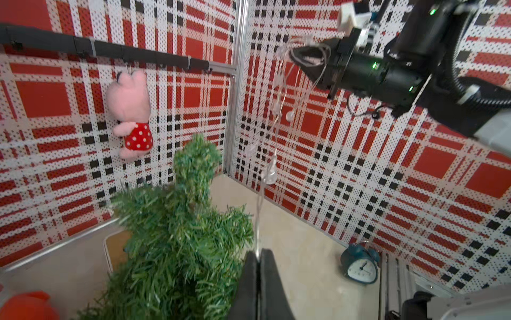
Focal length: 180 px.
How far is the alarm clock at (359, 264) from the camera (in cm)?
47.6
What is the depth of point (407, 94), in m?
0.26
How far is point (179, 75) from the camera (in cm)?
59.4
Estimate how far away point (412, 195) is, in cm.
54.7
